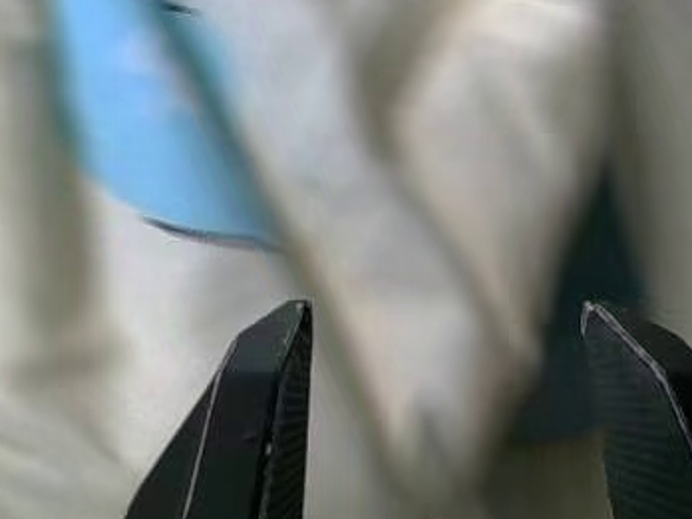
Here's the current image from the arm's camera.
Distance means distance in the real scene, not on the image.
measured distance the spot at [271, 460] to the spot at [80, 480]: 7 cm
depth order the spot at [348, 44] vs the spot at [80, 480] - farther: the spot at [348, 44]
foreground pick, the spot at [406, 339] vs the spot at [271, 460]: the spot at [271, 460]
Distance (the spot at [390, 378], the spot at [348, 44]): 7 cm
the spot at [331, 30] depth: 17 cm
real distance the spot at [496, 205] to the spot at [331, 30]: 5 cm
